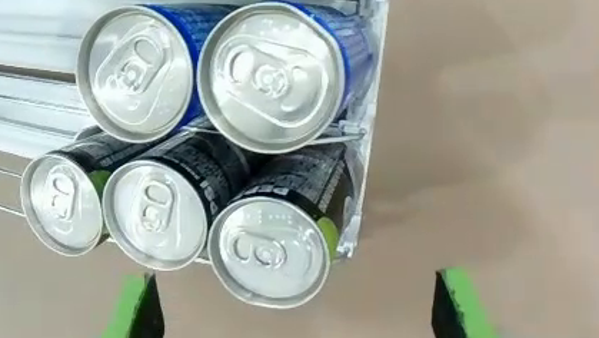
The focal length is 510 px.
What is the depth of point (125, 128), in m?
0.19
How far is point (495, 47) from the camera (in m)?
0.29
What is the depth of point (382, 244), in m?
0.33
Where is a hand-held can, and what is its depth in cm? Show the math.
Position in the image: (272, 247)
Edges: (234, 199), (338, 240)
Size in the image = sqrt((338 - 234)^2 + (240 - 199)^2) = 112 px
True size ≈ 4.7 cm
Depth = focal length * true size / size in the image = 510 * 4.7 / 112 = 21.4 cm
